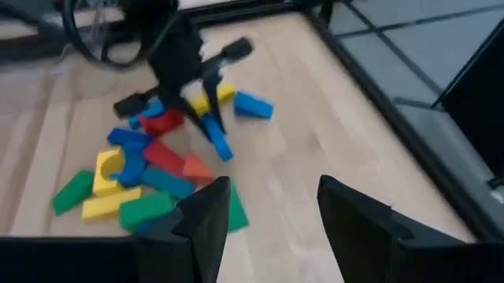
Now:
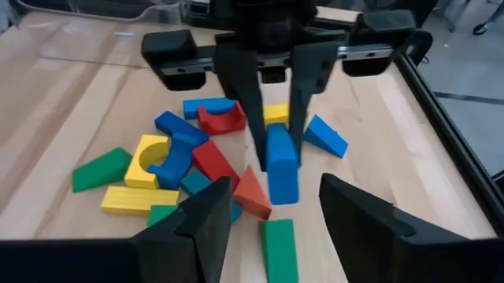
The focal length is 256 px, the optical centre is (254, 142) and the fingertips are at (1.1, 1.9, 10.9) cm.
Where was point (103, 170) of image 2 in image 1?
[75, 191]
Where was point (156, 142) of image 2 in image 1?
[110, 156]
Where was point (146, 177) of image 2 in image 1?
[109, 184]
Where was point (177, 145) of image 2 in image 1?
[130, 152]
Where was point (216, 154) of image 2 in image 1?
[165, 150]
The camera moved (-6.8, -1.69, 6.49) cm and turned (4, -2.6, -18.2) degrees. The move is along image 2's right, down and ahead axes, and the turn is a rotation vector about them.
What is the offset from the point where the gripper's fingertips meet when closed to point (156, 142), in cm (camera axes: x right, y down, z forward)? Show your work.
Same point in image 1: (110, 156)
Lens distortion: small
With the camera's turn undone = (110, 156) rotated by (-4, 2.6, 18.2) degrees = (125, 130)
Parallax in x = 125 - 156 = -31 px
Pixels from centre = 125 - 254 = -129 px
Depth = (focal length * move right - pixels from centre * move ahead) / parallax = (256 * (-6.8) - (-129) * 6.49) / (-31) = (-1740.8 - (-837.21)) / (-31) = -903.59 / (-31) = 29.1 cm
Right of the camera = (x - centre x) * depth / focal length = (156 - 254) * 29.1 / 256 = -11.1 cm
Down from the camera = (y - centre y) * depth / focal length = (142 - 142) * 29.1 / 256 = 0.0 cm
Offset = (right, down, depth) - fingertips = (-11.1, 0.0, 29.1) - (1.1, 1.9, 10.9) = (-12.2, -1.9, 18.2) cm
Between the fingers? no
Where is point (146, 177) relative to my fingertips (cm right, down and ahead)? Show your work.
Same point in image 1: (109, 184)
Lens distortion: small
With the camera's turn undone = (109, 184) rotated by (-4, 2.6, 18.2) degrees = (114, 156)
Parallax in x = 114 - 146 = -32 px
Pixels from centre = 114 - 254 = -140 px
Depth = (focal length * move right - pixels from centre * move ahead) / parallax = (256 * (-6.8) - (-140) * 6.49) / (-32) = (-1740.8 - (-908.6)) / (-32) = -832.2 / (-32) = 26.0 cm
Right of the camera = (x - centre x) * depth / focal length = (146 - 254) * 26.0 / 256 = -11.0 cm
Down from the camera = (y - centre y) * depth / focal length = (177 - 142) * 26.0 / 256 = 3.6 cm
Offset = (right, down, depth) - fingertips = (-11.0, 3.6, 26.0) - (1.1, 1.9, 10.9) = (-12.1, 1.7, 15.1) cm
Between the fingers? no
